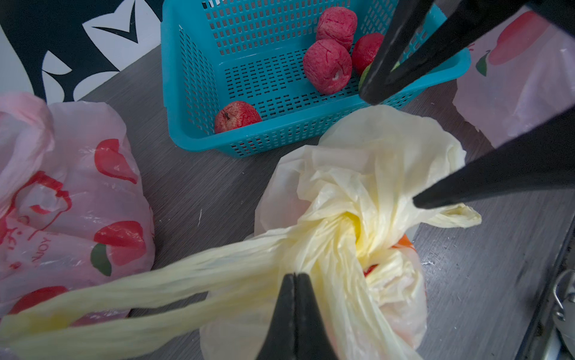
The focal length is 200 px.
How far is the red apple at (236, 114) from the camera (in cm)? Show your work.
Real size: about 5.6 cm
Opposite edges: (215, 120), (255, 109)
Size in the image = sqrt((255 - 215)^2 + (120 - 109)^2) = 41 px
Distance = focal length * real size / size in the image = 200 * 5.6 / 41 = 27.3 cm
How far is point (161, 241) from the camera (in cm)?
27.4
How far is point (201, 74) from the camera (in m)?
0.314
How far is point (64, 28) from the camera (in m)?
0.326
